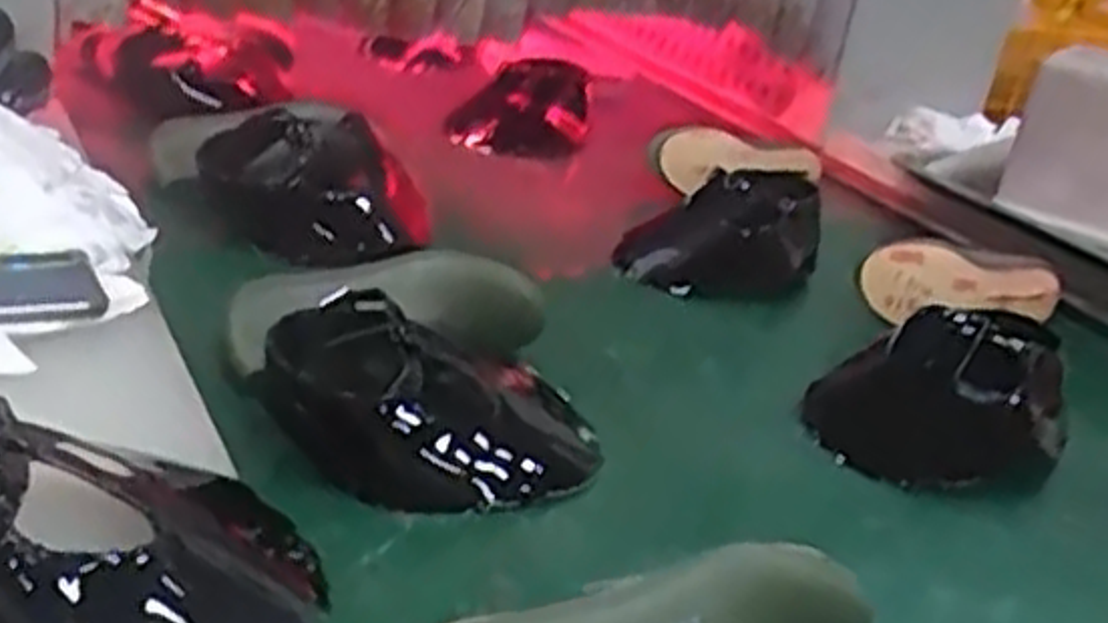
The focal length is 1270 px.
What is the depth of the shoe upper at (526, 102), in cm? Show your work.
Opposite edges: (444, 121), (588, 121)
Physical size ≈ 16.6 cm
Size in pixels = 588 - 444 = 144 px
Depth = focal length × physical size / size in pixels = 1270 × 16.6 / 144 = 146.4 cm
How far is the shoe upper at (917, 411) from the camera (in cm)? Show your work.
Opposite edges: (800, 402), (1065, 402)
Physical size ≈ 17.6 cm
Size in pixels = 1065 - 800 = 265 px
Depth = focal length × physical size / size in pixels = 1270 × 17.6 / 265 = 84.3 cm
